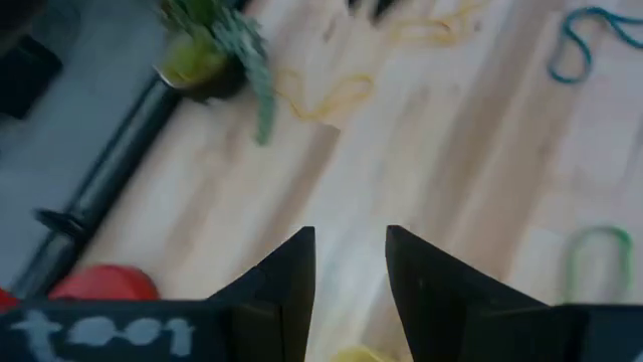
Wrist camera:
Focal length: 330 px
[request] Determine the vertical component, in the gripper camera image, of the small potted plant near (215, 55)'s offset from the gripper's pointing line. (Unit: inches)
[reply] 2.6 in up
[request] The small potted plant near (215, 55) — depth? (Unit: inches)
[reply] 13.0 in
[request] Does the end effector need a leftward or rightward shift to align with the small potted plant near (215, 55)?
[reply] left
